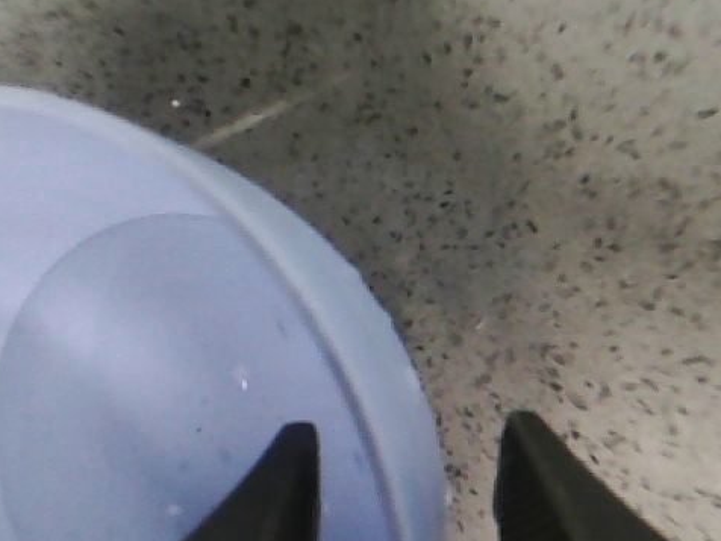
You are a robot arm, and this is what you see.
Q: I'd like to know which is nearer the camera: the point at (38, 46) or the point at (427, 481).
A. the point at (38, 46)
B. the point at (427, 481)
A: B. the point at (427, 481)
Q: How far is the point at (523, 164) from me, looking through this camera?
A. 29.6 centimetres
B. 15.8 centimetres
C. 4.5 centimetres
D. 8.4 centimetres
A: B. 15.8 centimetres
Q: is the point at (343, 56) nearer to camera compared to the point at (715, 58)
A. No
B. Yes
A: A. No
